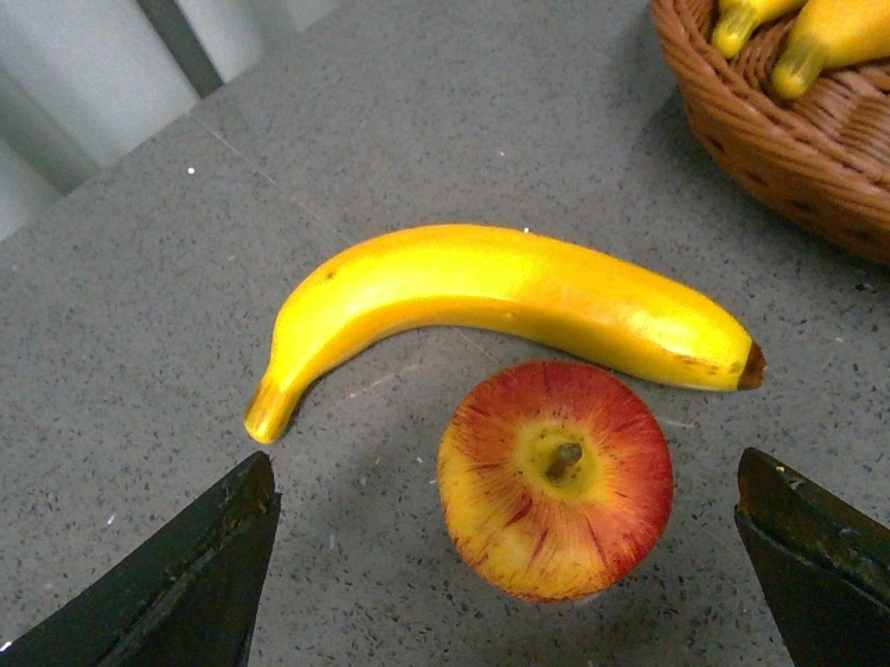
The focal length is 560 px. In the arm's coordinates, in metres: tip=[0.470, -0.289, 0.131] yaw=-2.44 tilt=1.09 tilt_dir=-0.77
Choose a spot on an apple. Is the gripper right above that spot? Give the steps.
Apple: pixel (558, 473)
Where the gripper would land: (508, 520)
Gap right in the picture ~ 0.013 m
Gap up in the picture ~ 0.014 m
Picture right, in the arm's axes = (cos(yaw), sin(yaw)) = (cos(-2.44), sin(-2.44)) = (-0.764, -0.645)
Picture up, in the arm's axes = (-sin(yaw), cos(yaw)) = (0.645, -0.764)
Move = gap right * picture right + gap up * picture up = 0.013 * (-0.764, -0.645) + 0.014 * (0.645, -0.764) = (-0.001, -0.019) m
Goal = tip + move = (0.470, -0.289) + (-0.001, -0.019) = (0.469, -0.308) m
Distance to move = sqrt((-0.001)**2 + (-0.019)**2) = 0.019 m
Lined up (within 0.02 m)? 0.019 < 0.02, so yes
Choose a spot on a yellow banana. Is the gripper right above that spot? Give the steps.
Yellow banana: pixel (730, 42)
Where the gripper would land: (508, 520)
Gap right in the picture ~ 0.106 m
Gap up in the picture ~ 0.208 m
Picture right, in the arm's axes = (cos(yaw), sin(yaw)) = (cos(-2.44), sin(-2.44)) = (-0.764, -0.645)
Picture up, in the arm's axes = (-sin(yaw), cos(yaw)) = (0.645, -0.764)
Move = gap right * picture right + gap up * picture up = 0.106 * (-0.764, -0.645) + 0.208 * (0.645, -0.764) = (0.053, -0.227) m
Goal = tip + move = (0.470, -0.289) + (0.053, -0.227) = (0.523, -0.516) m
Distance to move = sqrt(0.053**2 + (-0.227)**2) = 0.233 m
Lined up (within 0.02 m)? 0.233 >= 0.02, so no
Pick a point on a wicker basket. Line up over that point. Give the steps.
Wicker basket: pixel (811, 156)
Where the gripper would land: (508, 520)
Gap right in the picture ~ 0.105 m
Gap up in the picture ~ 0.115 m
Picture right, in the arm's axes = (cos(yaw), sin(yaw)) = (cos(-2.44), sin(-2.44)) = (-0.764, -0.645)
Picture up, in the arm's axes = (-sin(yaw), cos(yaw)) = (0.645, -0.764)
Move = gap right * picture right + gap up * picture up = 0.105 * (-0.764, -0.645) + 0.115 * (0.645, -0.764) = (-0.006, -0.156) m
Goal = tip + move = (0.470, -0.289) + (-0.006, -0.156) = (0.464, -0.445) m
Distance to move = sqrt((-0.006)**2 + (-0.156)**2) = 0.156 m
Lined up already (within 0.02 m)? 0.156 >= 0.02, so no
